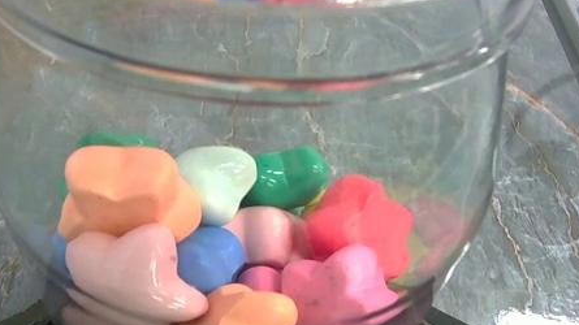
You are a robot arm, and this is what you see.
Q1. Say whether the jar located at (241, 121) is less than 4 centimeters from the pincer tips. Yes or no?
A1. No.

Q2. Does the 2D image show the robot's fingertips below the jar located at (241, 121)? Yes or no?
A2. Yes.

